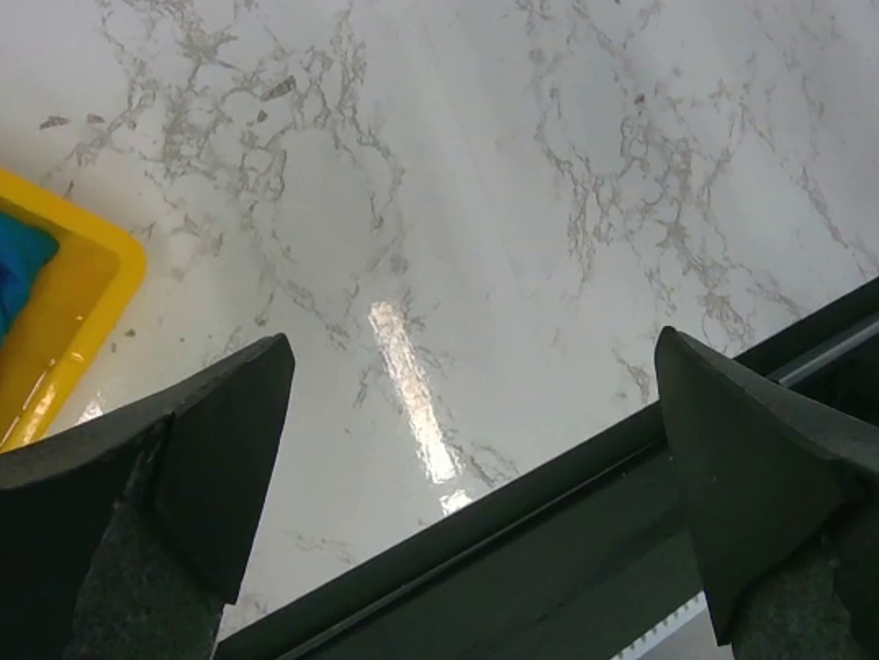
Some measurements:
is there a black rail here
Return a boolean.
true
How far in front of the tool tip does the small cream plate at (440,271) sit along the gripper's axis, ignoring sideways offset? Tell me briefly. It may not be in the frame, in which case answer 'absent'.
absent
Find the yellow tray and give the pixel. It may not be in the frame, in which case answer 'absent'.
(84,284)
